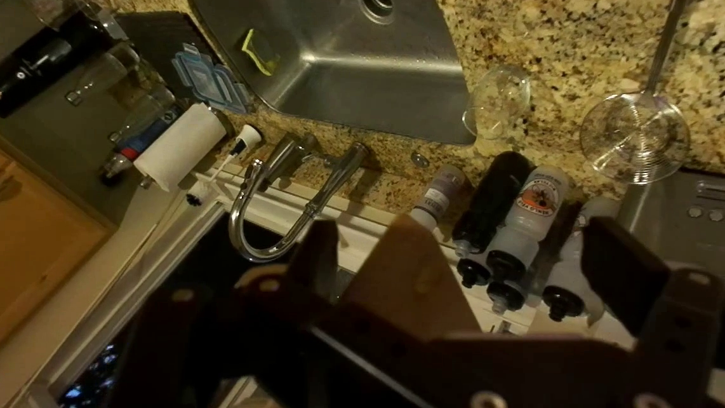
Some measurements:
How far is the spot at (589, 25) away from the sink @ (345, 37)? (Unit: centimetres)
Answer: 83.1 centimeters
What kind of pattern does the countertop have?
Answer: It has a speckled, granite-like pattern of tan and dark flecks.
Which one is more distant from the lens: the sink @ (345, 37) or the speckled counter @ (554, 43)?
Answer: The sink
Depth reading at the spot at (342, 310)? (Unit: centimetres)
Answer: 9.5 centimeters
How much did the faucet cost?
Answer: The photo doesn't show the faucet's price, so it can't be told.
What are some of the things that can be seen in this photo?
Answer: There is a sink, a curved faucet, a roll of paper towels, several bottles, a clear glass and a round wire strainer.
